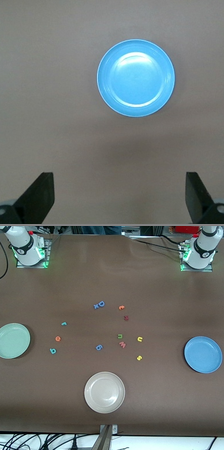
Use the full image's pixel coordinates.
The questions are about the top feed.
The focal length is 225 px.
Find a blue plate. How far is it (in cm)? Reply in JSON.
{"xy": [135, 78], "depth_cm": 58.5}
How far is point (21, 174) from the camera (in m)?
0.628
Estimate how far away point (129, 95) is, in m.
0.590
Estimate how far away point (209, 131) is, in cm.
60.1
